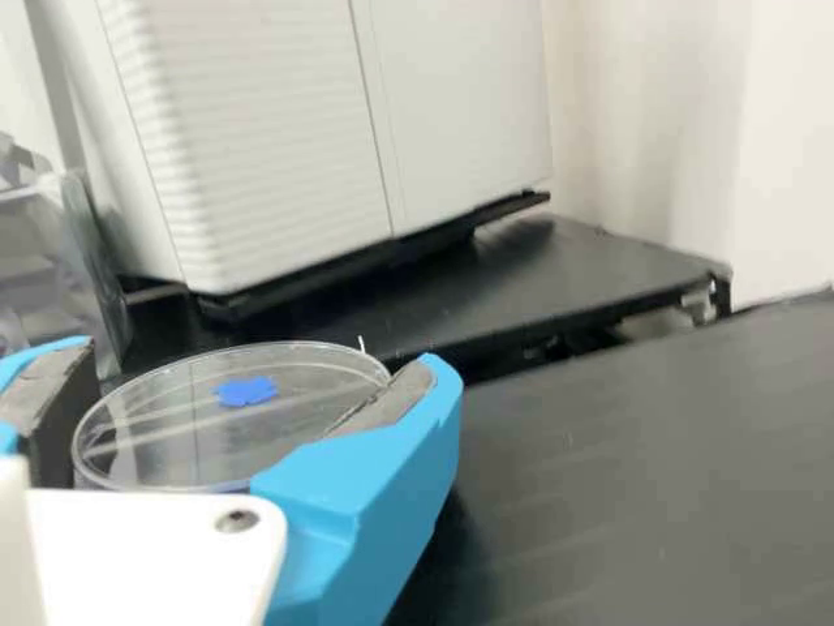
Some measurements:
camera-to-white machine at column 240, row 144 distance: 309 mm
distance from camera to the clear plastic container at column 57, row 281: 319 mm
